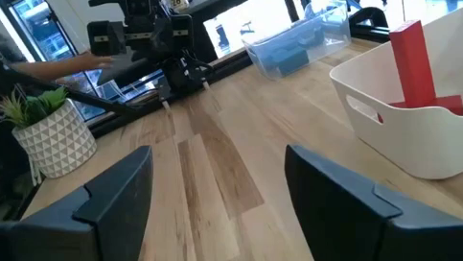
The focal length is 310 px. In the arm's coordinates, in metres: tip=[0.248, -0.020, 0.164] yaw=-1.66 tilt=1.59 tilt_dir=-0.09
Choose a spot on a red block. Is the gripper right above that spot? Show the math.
Red block: at (407, 37)
Where the gripper would land: below the image
Gap right in the image ≈ 0.191 m
Gap up in the image ≈ 0.216 m
Image right, in the arm's axes = (cos(yaw), sin(yaw)) = (cos(-1.66), sin(-1.66)) = (-0.089, -0.996)
Image up, in the arm's axes = (-sin(yaw), cos(yaw)) = (0.996, -0.089)
Move = gap right × image right + gap up × image up = 0.191 × (-0.089, -0.996) + 0.216 × (0.996, -0.089) = (0.198, -0.209) m
Goal = tip + move = (0.248, -0.020) + (0.198, -0.209) = (0.446, -0.229) m
Length of the move = √(0.198² + (-0.209)²) = 0.288 m
Lined up (within 0.02 m)? 0.288 ≥ 0.02, so no
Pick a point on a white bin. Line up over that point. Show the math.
White bin: at (437, 143)
Where the gripper would land: below the image
Gap right in the image ≈ 0.148 m
Gap up in the image ≈ 0.131 m
Image right, in the arm's axes = (cos(yaw), sin(yaw)) = (cos(-1.66), sin(-1.66)) = (-0.089, -0.996)
Image up, in the arm's axes = (-sin(yaw), cos(yaw)) = (0.996, -0.089)
Move = gap right × image right + gap up × image up = 0.148 × (-0.089, -0.996) + 0.131 × (0.996, -0.089) = (0.117, -0.159) m
Goal = tip + move = (0.248, -0.020) + (0.117, -0.159) = (0.365, -0.179) m
Length of the move = √(0.117² + (-0.159)²) = 0.197 m
Lined up before the move (within 0.02 m)? 0.197 ≥ 0.02, so no
